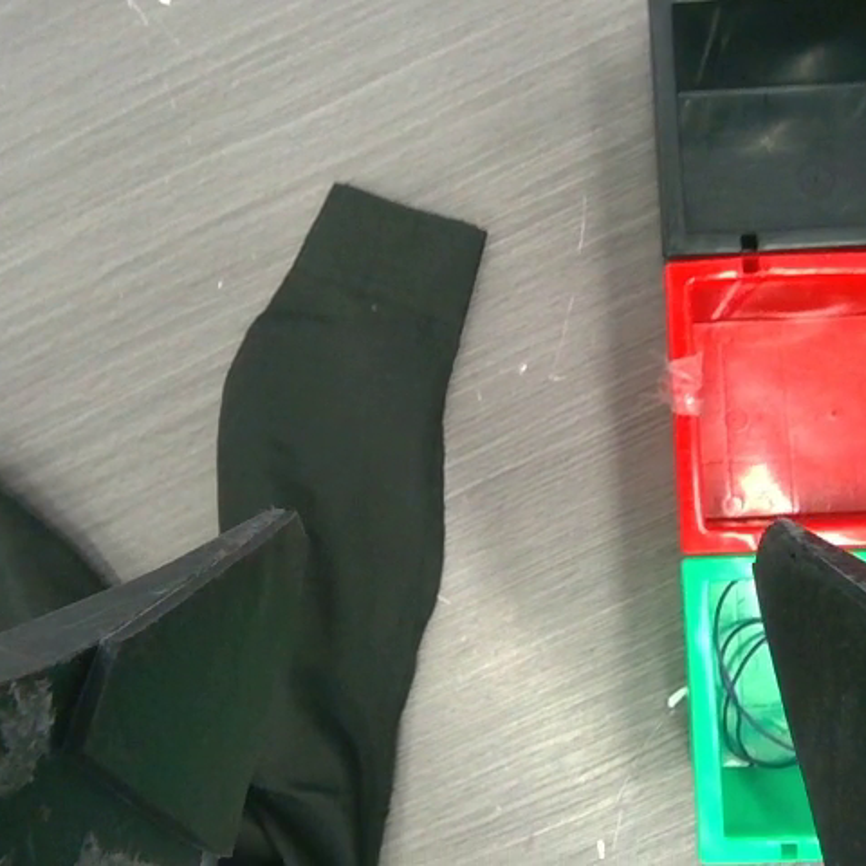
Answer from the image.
the black bin at (839, 134) side-to-side offset: Right: 157 mm
